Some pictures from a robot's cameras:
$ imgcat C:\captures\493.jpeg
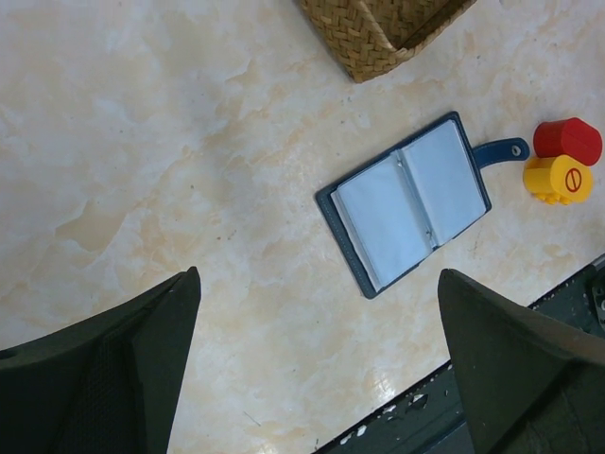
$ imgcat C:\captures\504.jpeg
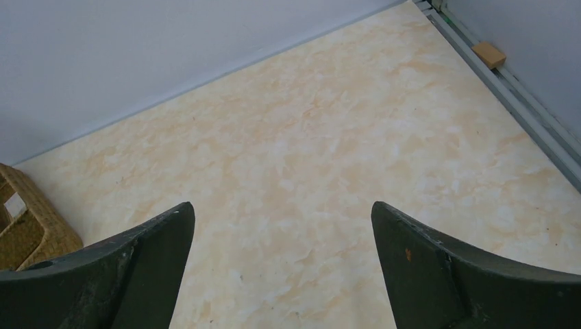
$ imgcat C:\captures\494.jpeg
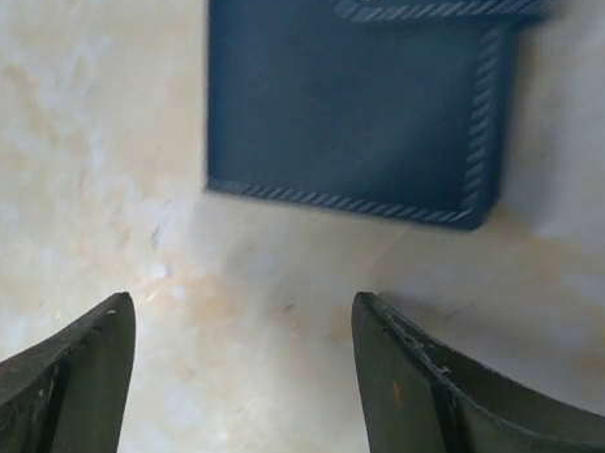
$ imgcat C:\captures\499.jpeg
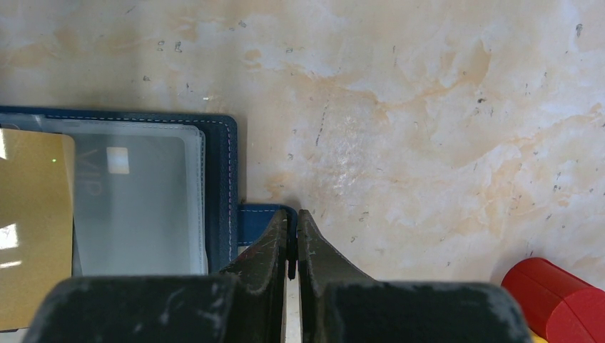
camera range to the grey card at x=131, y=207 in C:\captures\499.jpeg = 13.6 centimetres.
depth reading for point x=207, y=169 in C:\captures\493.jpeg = 29.3 centimetres.
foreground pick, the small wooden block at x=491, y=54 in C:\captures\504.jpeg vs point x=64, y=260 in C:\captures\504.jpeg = Point x=64, y=260 in C:\captures\504.jpeg.
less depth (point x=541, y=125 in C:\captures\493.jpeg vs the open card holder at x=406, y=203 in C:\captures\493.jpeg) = The open card holder at x=406, y=203 in C:\captures\493.jpeg.
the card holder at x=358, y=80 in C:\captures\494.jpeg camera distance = 12.5 centimetres.
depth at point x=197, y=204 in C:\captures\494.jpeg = 17.6 centimetres.
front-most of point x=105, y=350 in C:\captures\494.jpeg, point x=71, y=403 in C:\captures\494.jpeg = Point x=71, y=403 in C:\captures\494.jpeg.
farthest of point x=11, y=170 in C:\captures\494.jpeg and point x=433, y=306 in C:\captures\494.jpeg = Point x=11, y=170 in C:\captures\494.jpeg.
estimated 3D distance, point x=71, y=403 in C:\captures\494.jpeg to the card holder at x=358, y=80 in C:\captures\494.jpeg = 8.7 centimetres.
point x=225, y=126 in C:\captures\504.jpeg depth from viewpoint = 52.0 centimetres.
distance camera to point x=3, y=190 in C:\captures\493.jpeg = 25.1 centimetres.
